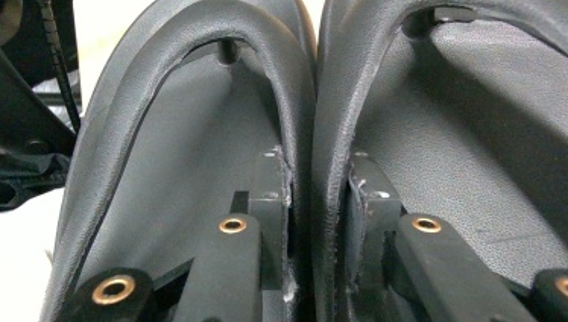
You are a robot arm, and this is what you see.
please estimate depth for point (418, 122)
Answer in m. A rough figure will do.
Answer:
0.17 metres
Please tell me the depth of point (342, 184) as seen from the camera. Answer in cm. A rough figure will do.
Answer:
9 centimetres
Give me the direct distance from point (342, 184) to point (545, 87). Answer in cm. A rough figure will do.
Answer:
15 centimetres
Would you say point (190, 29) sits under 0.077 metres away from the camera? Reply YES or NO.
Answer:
NO
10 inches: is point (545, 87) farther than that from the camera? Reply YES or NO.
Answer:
NO
